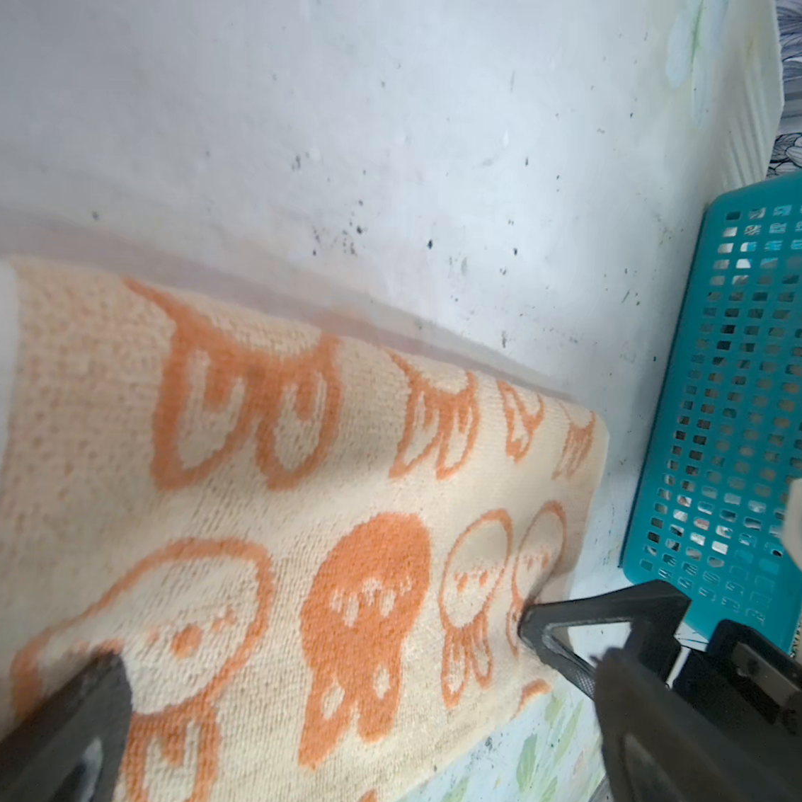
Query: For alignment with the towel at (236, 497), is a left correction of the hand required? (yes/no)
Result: yes
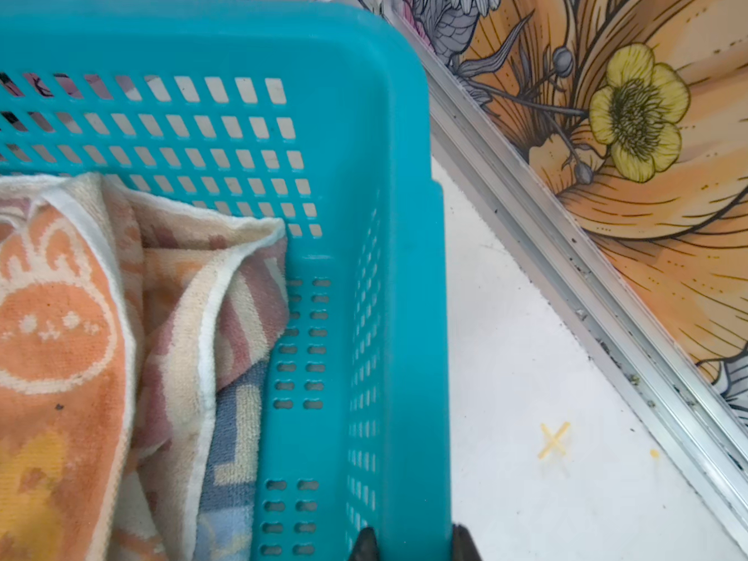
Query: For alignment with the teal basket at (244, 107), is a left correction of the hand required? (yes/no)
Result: yes
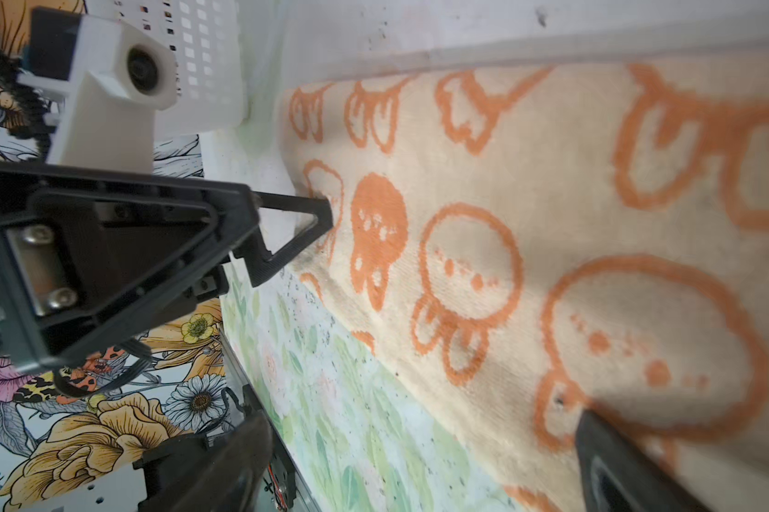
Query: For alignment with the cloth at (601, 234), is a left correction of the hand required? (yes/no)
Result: no
